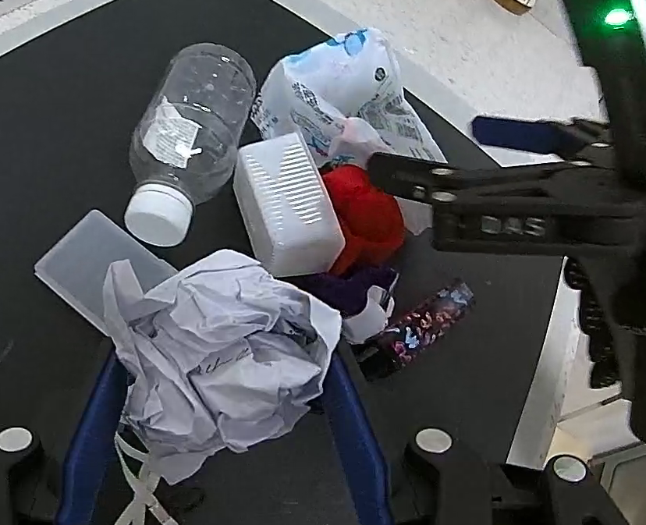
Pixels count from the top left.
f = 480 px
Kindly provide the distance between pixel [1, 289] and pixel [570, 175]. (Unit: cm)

Roughly 26.5 centimeters.

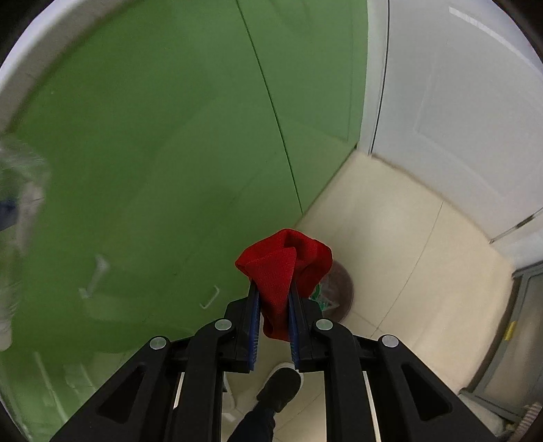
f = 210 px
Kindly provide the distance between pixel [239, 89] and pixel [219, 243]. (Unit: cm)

Roughly 29.4 centimeters.

